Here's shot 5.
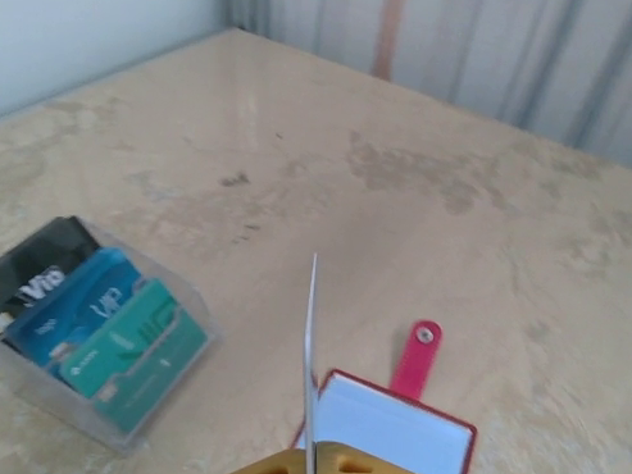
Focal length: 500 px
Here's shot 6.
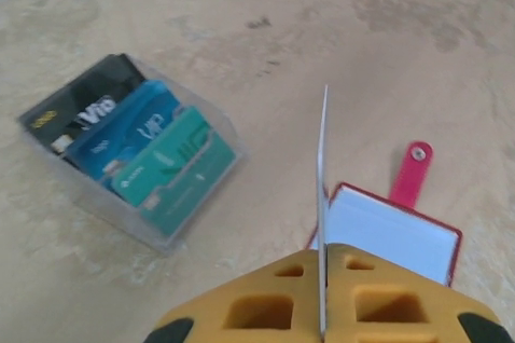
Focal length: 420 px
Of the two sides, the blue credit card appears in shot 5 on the left.
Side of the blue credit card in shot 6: left.
